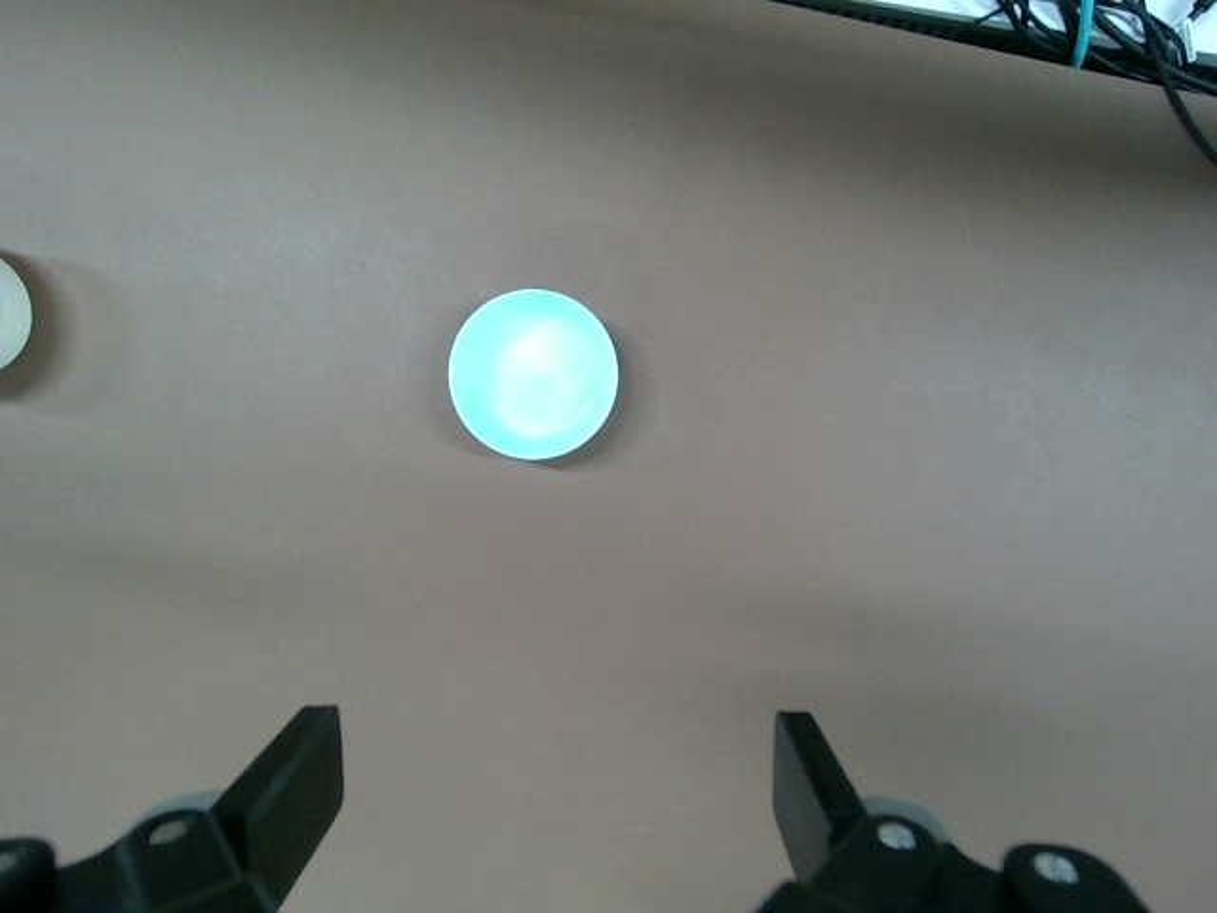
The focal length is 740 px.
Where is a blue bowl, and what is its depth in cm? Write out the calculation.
Pixel: (535, 375)
Opposite edges: (447, 375), (618, 375)
Size in the image = 618 - 447 = 171 px
Actual size ≈ 12.4 cm
Depth = focal length · actual size / size in the image = 740 · 12.4 / 171 = 53.7 cm
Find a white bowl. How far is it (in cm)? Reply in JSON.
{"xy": [12, 312], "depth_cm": 53.8}
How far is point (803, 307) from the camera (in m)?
0.562
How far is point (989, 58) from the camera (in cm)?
55.0
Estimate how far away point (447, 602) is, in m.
0.575
